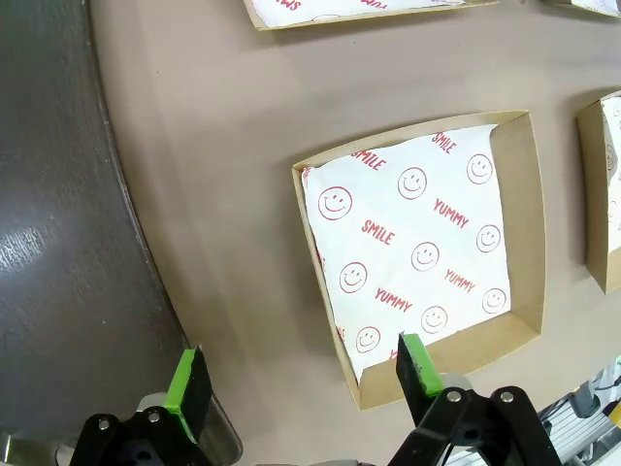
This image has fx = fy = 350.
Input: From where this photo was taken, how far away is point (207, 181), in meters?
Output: Approximately 0.175 m.
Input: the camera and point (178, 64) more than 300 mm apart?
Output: No.
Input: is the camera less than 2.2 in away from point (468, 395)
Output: No.
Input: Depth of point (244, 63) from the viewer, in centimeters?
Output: Approximately 16.2 cm.
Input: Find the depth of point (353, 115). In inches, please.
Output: Approximately 6.9 in.
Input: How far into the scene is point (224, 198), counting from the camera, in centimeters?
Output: Approximately 17.9 cm.
